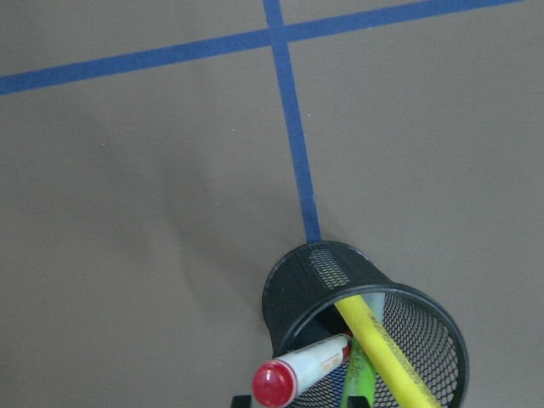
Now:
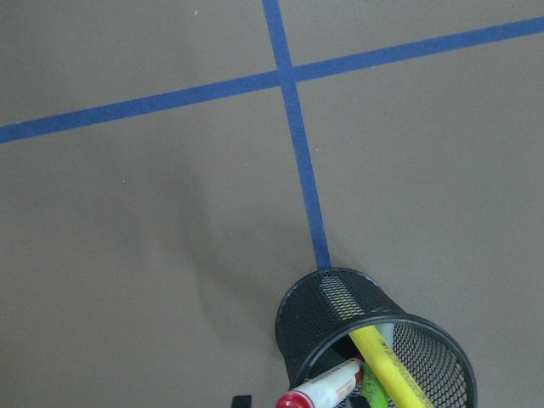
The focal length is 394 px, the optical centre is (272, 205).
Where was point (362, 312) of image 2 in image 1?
[350, 282]
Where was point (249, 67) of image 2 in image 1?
[238, 25]
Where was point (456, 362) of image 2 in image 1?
[447, 336]
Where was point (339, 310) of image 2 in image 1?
[327, 281]
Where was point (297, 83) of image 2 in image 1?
[289, 43]
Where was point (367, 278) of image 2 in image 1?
[358, 252]
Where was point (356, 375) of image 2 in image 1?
[343, 349]
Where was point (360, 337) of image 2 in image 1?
[347, 306]
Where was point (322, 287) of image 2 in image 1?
[310, 259]
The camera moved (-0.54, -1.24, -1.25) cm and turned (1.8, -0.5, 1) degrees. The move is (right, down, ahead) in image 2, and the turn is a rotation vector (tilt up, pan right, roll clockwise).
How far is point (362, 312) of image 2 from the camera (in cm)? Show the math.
Match in image 1: (350, 282)
Lens distortion: small
Corrected for the turn = (350, 282) rotated by (-1.8, 0.5, -1) degrees = (356, 294)
Shift in y = 294 - 312 = -18 px
Pixels from centre = 294 - 205 = 89 px
Depth = (focal length * move down - pixels from centre * move ahead) / shift = (394 * (-1.24) - 89 * (-1.25)) / (-18) = (-488.56 - (-111.25)) / (-18) = -377.31 / (-18) = 21.0 cm
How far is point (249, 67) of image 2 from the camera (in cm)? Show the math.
Match in image 1: (238, 25)
Lens distortion: small
Corrected for the turn = (238, 25) rotated by (-1.8, 0.5, -1) degrees = (239, 40)
Shift in y = 40 - 67 = -27 px
Pixels from centre = 40 - 205 = -165 px
Depth = (focal length * move down - pixels from centre * move ahead) / shift = (394 * (-1.24) - (-165) * (-1.25)) / (-27) = (-488.56 - 206.25) / (-27) = -694.81 / (-27) = 25.7 cm
